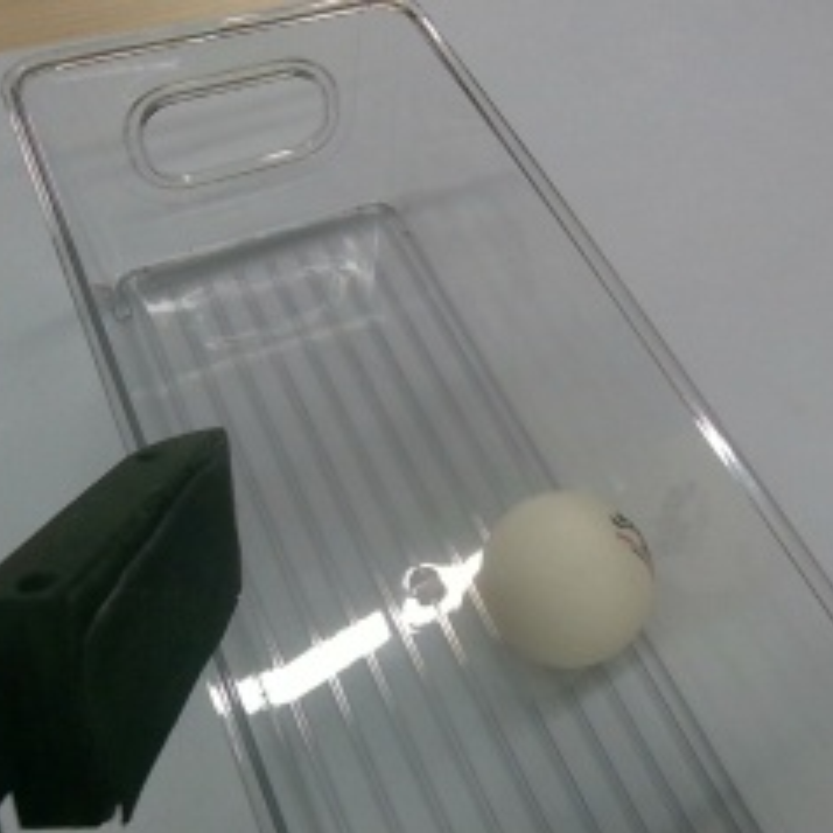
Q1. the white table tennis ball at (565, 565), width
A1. 38mm

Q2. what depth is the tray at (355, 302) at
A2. 234mm

